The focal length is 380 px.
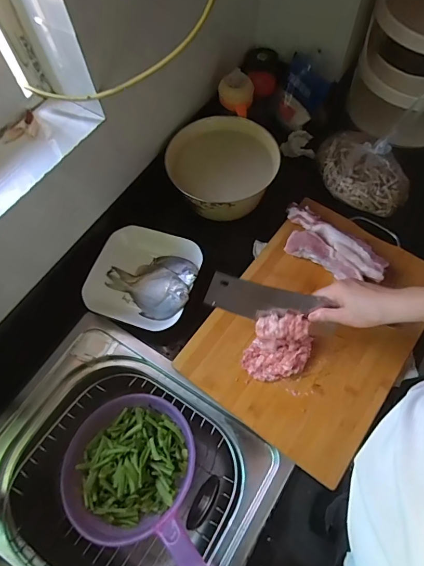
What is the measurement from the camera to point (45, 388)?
2.081 ft

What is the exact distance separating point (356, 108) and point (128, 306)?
62.4 cm

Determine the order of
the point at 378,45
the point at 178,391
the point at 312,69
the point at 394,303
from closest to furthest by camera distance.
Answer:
the point at 394,303 → the point at 178,391 → the point at 378,45 → the point at 312,69

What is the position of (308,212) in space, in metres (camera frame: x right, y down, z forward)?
(0.171, -0.124, 0.670)

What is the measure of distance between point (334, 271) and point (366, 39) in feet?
1.441

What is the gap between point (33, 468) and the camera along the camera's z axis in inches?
23.53

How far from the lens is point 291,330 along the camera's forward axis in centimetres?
54.6

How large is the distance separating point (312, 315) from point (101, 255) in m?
0.386

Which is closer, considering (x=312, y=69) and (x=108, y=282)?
(x=108, y=282)

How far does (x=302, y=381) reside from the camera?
577 mm

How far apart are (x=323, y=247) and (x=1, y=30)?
543mm

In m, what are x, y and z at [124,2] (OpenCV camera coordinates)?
(-0.117, -0.378, 0.517)

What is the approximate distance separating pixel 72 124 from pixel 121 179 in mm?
178

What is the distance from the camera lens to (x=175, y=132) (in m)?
0.722

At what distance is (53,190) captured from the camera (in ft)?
2.298

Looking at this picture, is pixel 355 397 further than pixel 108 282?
No

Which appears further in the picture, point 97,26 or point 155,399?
point 155,399

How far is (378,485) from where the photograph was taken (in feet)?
1.236

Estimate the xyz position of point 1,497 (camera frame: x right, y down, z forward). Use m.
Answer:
(-0.312, 0.319, 0.572)

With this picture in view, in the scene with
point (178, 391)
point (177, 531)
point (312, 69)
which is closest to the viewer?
point (177, 531)

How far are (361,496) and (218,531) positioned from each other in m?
0.233

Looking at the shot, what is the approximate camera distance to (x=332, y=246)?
64.3cm

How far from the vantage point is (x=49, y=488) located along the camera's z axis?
59.8 cm
